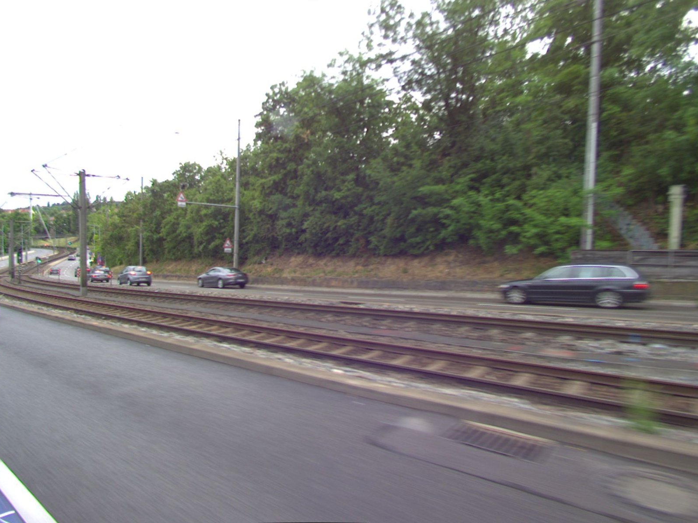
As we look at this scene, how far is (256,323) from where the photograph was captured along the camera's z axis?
11.3 m

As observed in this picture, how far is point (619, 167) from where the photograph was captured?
2018cm

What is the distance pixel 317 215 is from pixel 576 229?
14087 mm

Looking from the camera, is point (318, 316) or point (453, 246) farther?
point (453, 246)

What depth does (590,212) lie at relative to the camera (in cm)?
1800

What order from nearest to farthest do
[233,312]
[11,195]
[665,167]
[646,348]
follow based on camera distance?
[646,348] < [233,312] < [665,167] < [11,195]

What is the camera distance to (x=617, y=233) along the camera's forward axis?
19141mm

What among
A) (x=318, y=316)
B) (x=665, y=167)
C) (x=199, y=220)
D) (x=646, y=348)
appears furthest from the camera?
(x=199, y=220)

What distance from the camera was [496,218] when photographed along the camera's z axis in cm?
2028

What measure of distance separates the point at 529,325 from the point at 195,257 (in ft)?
123

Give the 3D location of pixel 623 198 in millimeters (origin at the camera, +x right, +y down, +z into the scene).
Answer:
(11834, -2659, 19819)

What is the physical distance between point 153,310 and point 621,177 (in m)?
20.8

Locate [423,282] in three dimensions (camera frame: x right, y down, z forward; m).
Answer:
(3.58, 0.98, 21.55)

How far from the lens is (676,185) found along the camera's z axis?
54.0 feet

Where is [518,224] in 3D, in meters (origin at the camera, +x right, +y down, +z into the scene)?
(7.50, -1.61, 20.06)

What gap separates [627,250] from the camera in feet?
54.4

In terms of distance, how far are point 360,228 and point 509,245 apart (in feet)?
29.4

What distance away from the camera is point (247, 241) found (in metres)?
32.7

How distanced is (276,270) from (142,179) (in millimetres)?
34159

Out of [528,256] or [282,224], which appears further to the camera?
[282,224]

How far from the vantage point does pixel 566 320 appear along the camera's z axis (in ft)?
34.4

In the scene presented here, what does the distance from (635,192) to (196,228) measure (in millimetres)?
32731

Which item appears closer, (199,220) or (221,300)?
(221,300)
